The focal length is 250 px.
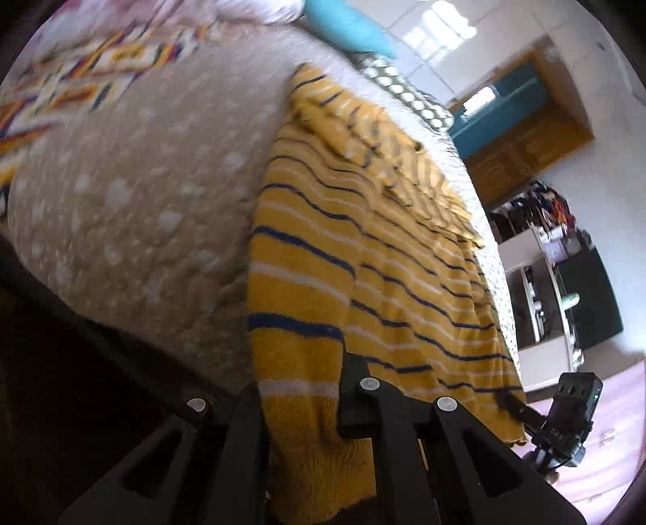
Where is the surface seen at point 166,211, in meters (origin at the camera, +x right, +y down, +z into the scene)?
(-0.092, -0.035, 0.124)

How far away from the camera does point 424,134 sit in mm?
660

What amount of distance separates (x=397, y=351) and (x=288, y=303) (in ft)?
0.342

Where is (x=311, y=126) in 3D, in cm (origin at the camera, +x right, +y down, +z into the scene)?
(-1.1, -14.9, 22.5)

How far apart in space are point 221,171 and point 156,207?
6.4cm

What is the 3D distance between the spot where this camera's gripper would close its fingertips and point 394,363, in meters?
0.067

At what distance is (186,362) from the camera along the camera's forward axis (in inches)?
4.42

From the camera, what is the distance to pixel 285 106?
0.869 ft

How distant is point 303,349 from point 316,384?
1.5 cm

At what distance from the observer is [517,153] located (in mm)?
2042

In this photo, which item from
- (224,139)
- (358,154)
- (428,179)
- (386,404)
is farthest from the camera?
(428,179)

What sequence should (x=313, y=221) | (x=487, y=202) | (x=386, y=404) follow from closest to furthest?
1. (x=386, y=404)
2. (x=313, y=221)
3. (x=487, y=202)

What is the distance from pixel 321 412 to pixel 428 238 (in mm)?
256

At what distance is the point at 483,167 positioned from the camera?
8.125 feet

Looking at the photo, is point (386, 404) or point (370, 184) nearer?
point (386, 404)

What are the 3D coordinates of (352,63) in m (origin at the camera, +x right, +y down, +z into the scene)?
(0.108, -0.718, 0.635)

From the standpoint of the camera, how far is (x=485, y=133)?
8.093ft

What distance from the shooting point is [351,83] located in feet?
1.580

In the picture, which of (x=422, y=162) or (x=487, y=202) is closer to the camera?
(x=422, y=162)

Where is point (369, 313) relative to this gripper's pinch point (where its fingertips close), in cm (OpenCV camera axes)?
(3.3, -0.6, 3.3)

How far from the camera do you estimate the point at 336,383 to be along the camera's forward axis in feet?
0.283

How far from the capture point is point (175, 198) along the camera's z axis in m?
0.131

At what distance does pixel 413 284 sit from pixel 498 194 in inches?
112.08

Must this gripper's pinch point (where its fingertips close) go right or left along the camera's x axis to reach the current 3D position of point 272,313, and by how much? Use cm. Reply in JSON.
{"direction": "left", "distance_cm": 1.9}

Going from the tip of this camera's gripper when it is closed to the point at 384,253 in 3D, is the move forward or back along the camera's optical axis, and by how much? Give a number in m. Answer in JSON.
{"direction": "forward", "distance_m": 0.077}

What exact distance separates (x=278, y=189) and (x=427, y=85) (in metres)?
2.376

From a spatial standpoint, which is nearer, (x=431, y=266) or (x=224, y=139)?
(x=224, y=139)
